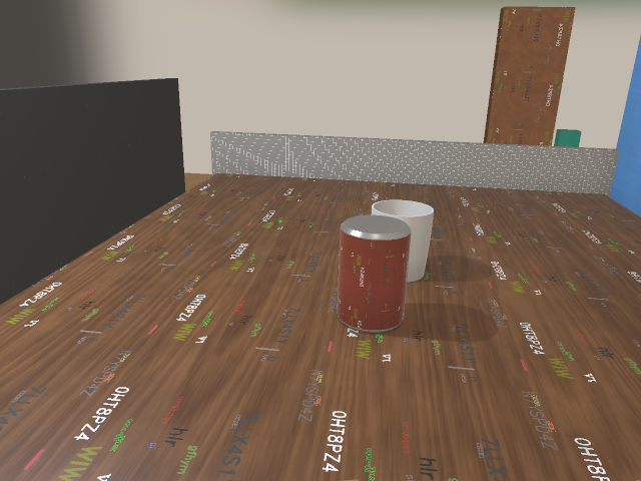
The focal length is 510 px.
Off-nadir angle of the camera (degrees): 71°
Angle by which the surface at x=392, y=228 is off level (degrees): 1°
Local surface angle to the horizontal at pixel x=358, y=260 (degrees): 90°
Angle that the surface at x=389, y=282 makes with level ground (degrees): 90°
